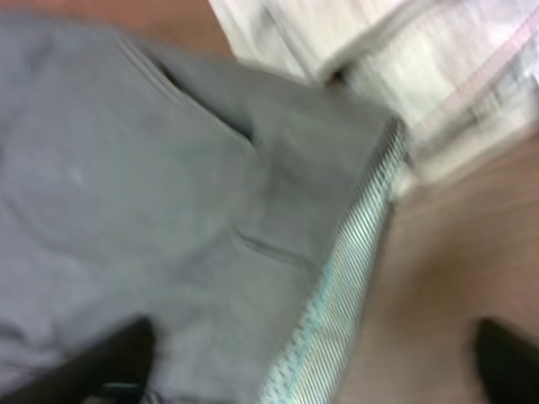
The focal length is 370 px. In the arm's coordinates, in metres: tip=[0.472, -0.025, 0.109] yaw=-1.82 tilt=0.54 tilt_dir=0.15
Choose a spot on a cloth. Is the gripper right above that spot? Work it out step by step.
Cloth: pixel (166, 170)
Going straight down, the gripper lands at: (360, 276)
Gap right in the picture ≈ -0.128 m
Gap up in the picture ≈ 0.063 m
Picture right, in the arm's axes = (cos(yaw), sin(yaw)) = (cos(-1.82), sin(-1.82)) = (-0.247, -0.969)
Picture up, in the arm's axes = (-sin(yaw), cos(yaw)) = (0.969, -0.247)
Move = gap right × picture right + gap up × picture up = -0.128 × (-0.247, -0.969) + 0.063 × (0.969, -0.247) = (0.093, 0.108) m
Goal = tip + move = (0.472, -0.025) + (0.093, 0.108) = (0.565, 0.083) m
Distance to move = √(0.093² + 0.108²) = 0.143 m
Lined up (within 0.02 m)? 0.143 ≥ 0.02, so no
